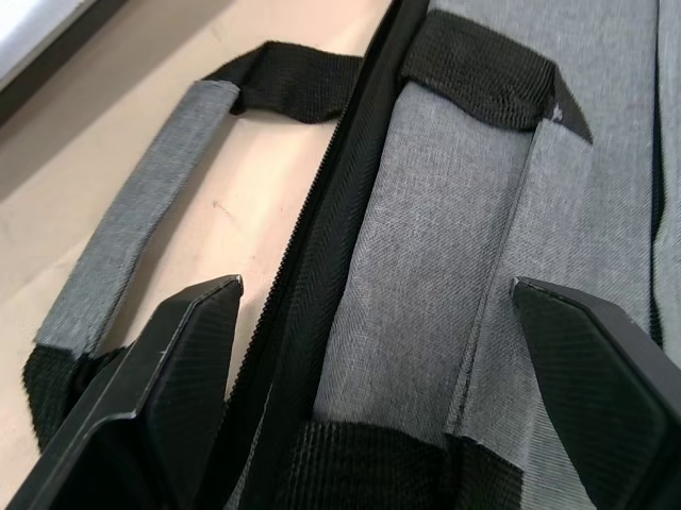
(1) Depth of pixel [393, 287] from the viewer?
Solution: Its depth is about 10.5 cm.
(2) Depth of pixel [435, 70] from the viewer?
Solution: Its depth is about 12.8 cm.
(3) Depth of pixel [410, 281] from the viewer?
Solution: Its depth is about 10.6 cm.
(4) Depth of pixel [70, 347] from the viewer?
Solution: Its depth is about 9.6 cm.
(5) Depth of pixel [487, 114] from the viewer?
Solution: Its depth is about 12.3 cm.
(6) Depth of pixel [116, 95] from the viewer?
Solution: Its depth is about 13.9 cm.
